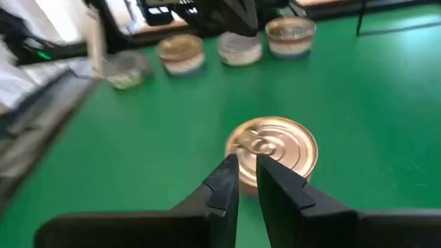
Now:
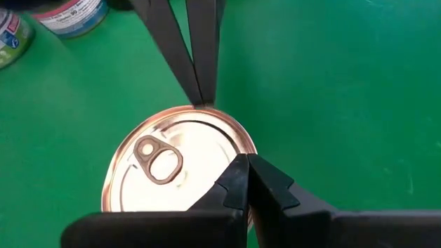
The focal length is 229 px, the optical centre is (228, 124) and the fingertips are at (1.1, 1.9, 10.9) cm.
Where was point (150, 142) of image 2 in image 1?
[247, 135]
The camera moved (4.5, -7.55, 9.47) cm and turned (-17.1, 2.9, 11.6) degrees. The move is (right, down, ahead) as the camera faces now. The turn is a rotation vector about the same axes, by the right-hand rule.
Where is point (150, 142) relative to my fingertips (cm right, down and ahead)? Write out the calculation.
Same point in image 1: (247, 135)
Lens distortion: small
With the camera's turn undone = (247, 135) rotated by (17.1, -2.9, -11.6) degrees = (231, 63)
Disparity in x = 231 − 150 = 81 px
Pixels from centre = 231 − 228 = 3 px
Depth = (focal length × move right − pixels from centre × move ahead) ÷ disparity = (229 × 4.5 − 3 × 9.47) ÷ 81 = (1030.5 − 28.41) ÷ 81 = 1002.09 ÷ 81 = 12.4 cm
Right of the camera = (x − centre x) × depth ÷ focal length = (150 − 228) × 12.4 ÷ 229 = -4.2 cm
Down from the camera = (y − centre y) × depth ÷ focal length = (142 − 124) × 12.4 ÷ 229 = 1.0 cm
Offset = (right, down, depth) − fingertips = (-4.2, 1.0, 12.4) − (1.1, 1.9, 10.9) = (-5.3, -0.9, 1.5) cm
Would closing now pinch that exact spot? no
